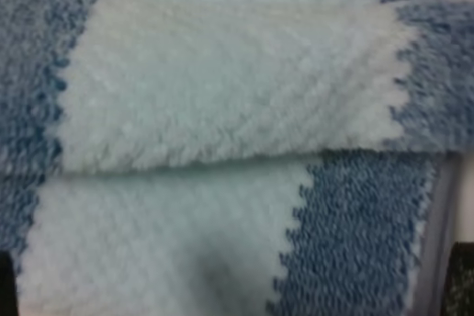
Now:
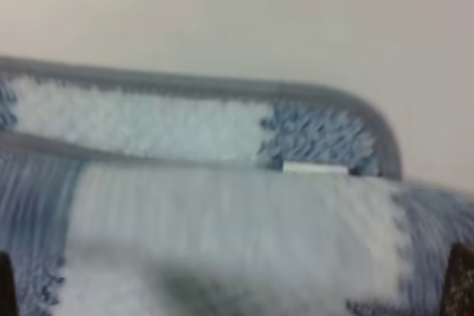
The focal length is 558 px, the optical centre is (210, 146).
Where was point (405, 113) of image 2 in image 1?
out of view
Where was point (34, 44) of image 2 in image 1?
out of view
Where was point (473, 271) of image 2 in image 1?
on the gripper
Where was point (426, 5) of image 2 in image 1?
out of view
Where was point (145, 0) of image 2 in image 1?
out of view
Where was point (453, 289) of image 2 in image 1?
on the gripper
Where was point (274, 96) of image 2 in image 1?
out of view
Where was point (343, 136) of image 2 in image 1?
out of view
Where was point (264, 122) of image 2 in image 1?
out of view
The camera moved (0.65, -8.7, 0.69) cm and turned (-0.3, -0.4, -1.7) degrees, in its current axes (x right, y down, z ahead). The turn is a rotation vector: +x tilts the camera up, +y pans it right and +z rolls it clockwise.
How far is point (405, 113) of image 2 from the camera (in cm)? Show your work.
In image 1: out of view, so can't triangulate
Depth: about 19.1 cm
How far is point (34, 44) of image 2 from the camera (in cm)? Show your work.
In image 1: out of view, so can't triangulate
Depth: about 18.7 cm
